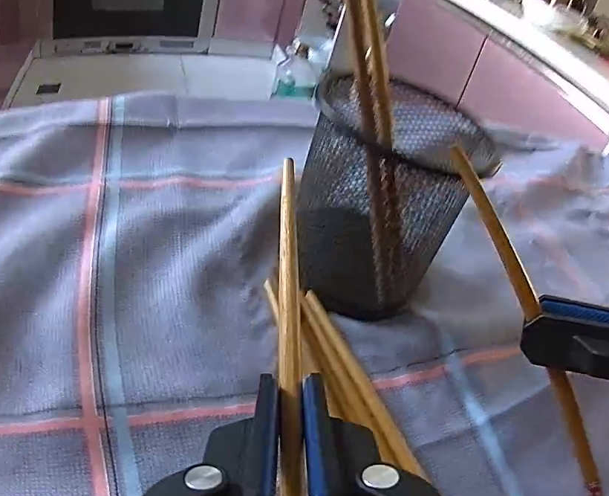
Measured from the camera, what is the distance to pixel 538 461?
0.189 metres

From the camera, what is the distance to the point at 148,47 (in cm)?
213.0

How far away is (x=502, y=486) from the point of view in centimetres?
17.7

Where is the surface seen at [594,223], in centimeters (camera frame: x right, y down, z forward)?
(28.7, -2.8, 38.6)

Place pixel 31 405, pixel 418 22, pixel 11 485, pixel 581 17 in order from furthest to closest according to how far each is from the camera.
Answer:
1. pixel 418 22
2. pixel 581 17
3. pixel 31 405
4. pixel 11 485

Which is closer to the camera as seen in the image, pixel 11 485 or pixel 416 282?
pixel 11 485

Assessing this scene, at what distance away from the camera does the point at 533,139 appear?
19.18 inches

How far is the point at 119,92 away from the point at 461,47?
4.674ft

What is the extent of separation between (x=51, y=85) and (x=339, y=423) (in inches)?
83.95

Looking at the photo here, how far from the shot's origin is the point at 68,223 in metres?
0.222

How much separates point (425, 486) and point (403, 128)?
20.0 cm

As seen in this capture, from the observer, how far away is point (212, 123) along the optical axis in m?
0.324

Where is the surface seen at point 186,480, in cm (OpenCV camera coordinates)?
(-2.2, 4.4, 7.7)

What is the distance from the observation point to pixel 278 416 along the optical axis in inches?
4.34

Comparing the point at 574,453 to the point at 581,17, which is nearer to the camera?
the point at 574,453

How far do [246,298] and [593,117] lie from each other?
78.5cm

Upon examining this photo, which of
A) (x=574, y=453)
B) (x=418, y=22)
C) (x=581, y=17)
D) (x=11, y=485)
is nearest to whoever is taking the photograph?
(x=11, y=485)

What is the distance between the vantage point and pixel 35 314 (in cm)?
17.8

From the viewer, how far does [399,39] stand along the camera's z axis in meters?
1.278

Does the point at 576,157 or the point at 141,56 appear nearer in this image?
the point at 576,157

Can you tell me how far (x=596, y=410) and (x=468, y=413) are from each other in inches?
3.81

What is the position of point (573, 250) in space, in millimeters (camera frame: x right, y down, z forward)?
(227, 0, 338)

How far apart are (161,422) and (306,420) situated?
0.283 ft
